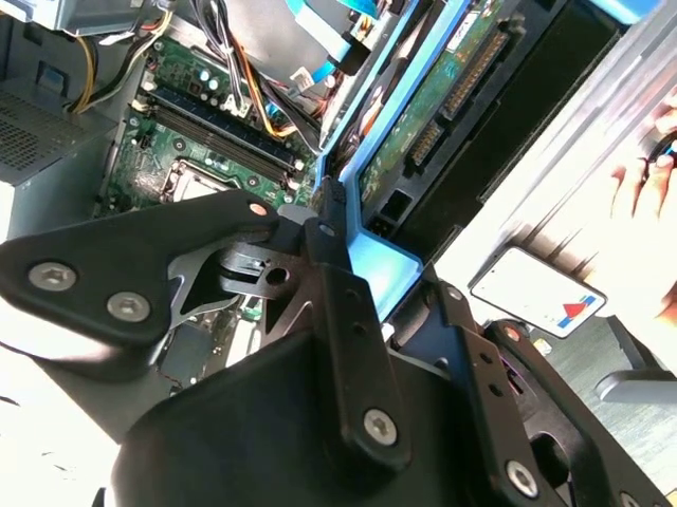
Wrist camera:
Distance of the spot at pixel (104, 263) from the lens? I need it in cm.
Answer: 7.0 cm
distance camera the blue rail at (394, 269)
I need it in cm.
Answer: 12.7 cm
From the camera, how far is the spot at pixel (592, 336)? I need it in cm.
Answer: 167.5 cm
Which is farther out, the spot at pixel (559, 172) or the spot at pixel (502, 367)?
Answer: The spot at pixel (559, 172)
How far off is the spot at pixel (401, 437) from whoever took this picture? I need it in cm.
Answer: 6.3 cm
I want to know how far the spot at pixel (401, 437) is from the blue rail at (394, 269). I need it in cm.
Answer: 6.9 cm
